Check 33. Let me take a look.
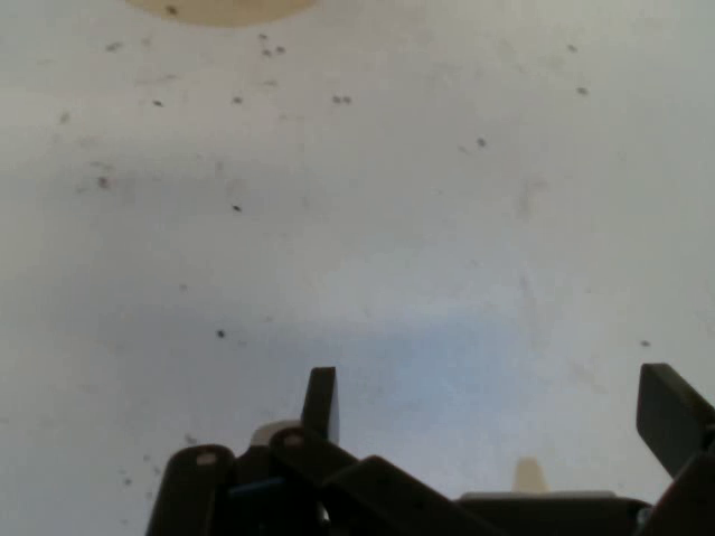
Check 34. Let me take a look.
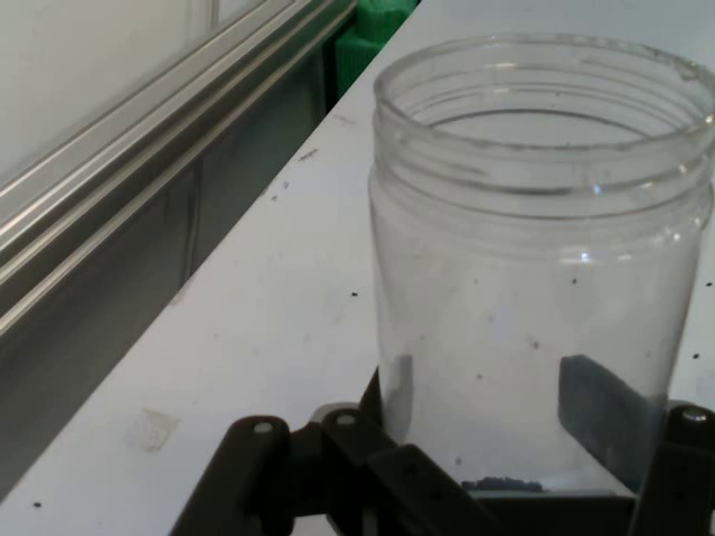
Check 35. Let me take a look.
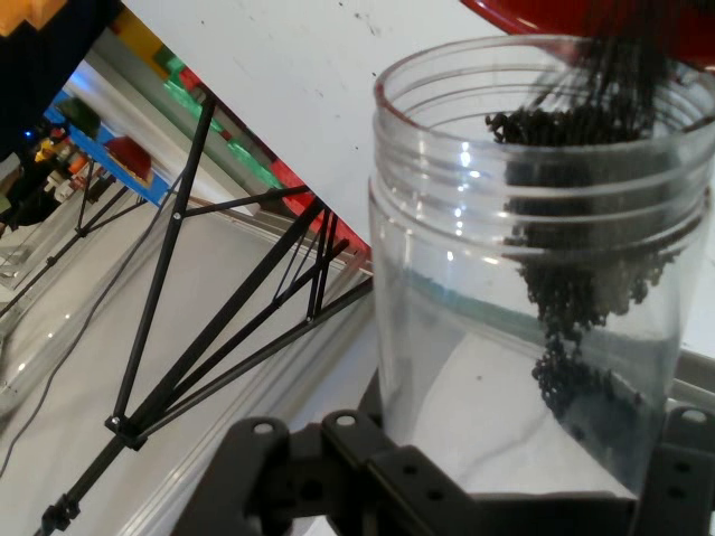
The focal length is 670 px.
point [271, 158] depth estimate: 41.4 in
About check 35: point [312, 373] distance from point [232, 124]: 17.2 in
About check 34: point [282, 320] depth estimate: 13.5 in
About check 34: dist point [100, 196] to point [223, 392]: 9.2 in
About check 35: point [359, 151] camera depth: 22.9 in
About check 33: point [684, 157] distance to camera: 12.0 in
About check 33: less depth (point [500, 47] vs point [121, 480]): point [121, 480]
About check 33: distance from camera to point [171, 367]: 10.5 in
